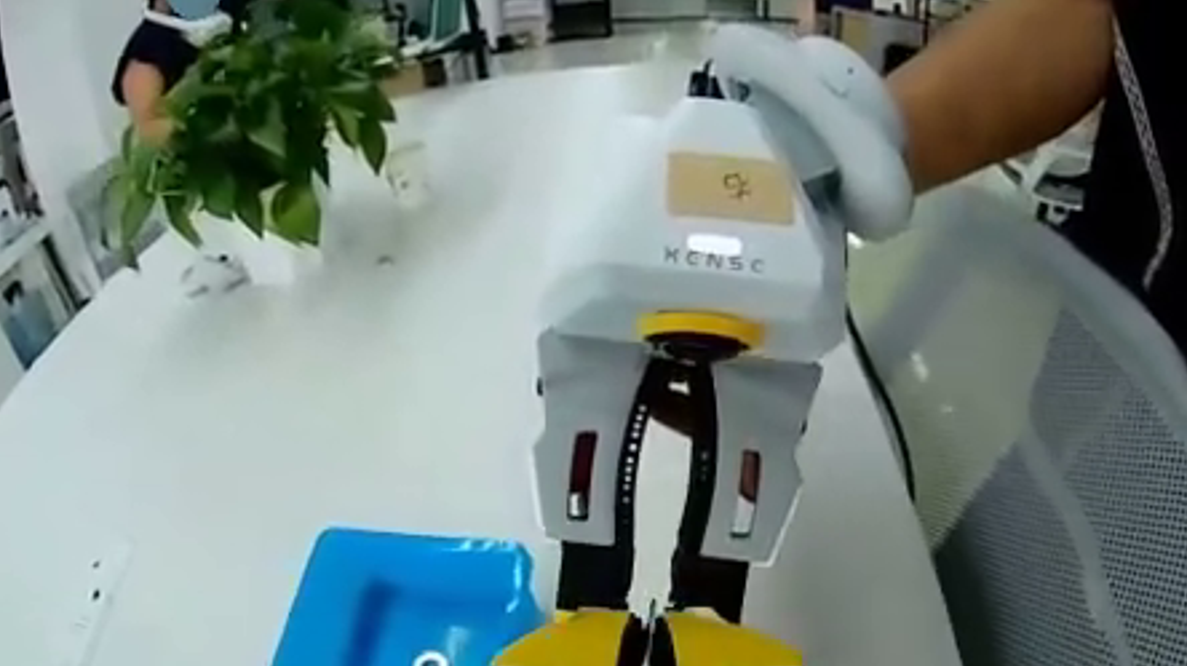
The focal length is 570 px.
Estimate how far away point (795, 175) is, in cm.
11.1
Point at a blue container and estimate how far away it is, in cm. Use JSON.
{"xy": [402, 621], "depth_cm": 26.9}
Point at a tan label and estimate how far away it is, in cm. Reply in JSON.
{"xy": [704, 183], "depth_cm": 10.8}
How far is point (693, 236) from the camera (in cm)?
10.5
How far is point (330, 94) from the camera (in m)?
0.469
